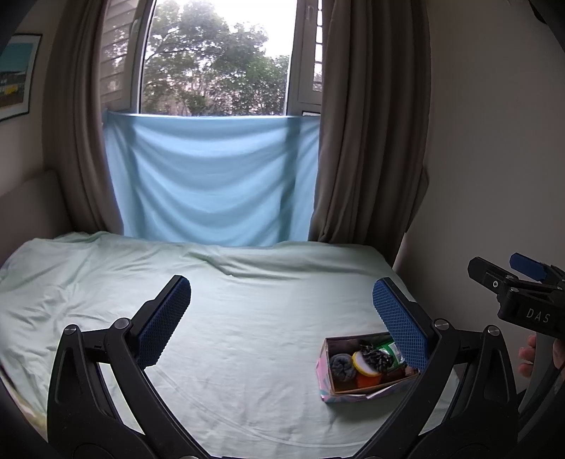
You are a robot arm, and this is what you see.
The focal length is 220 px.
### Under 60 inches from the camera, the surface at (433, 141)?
yes

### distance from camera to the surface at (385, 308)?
From the lens, the surface at (385, 308) is about 3.8 inches away.

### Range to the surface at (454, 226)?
The camera sees the surface at (454, 226) at a depth of 26.4 inches.

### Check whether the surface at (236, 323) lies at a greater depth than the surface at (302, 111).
no

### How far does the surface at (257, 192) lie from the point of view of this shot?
From the viewpoint of this photo, the surface at (257, 192) is 41.8 inches away.

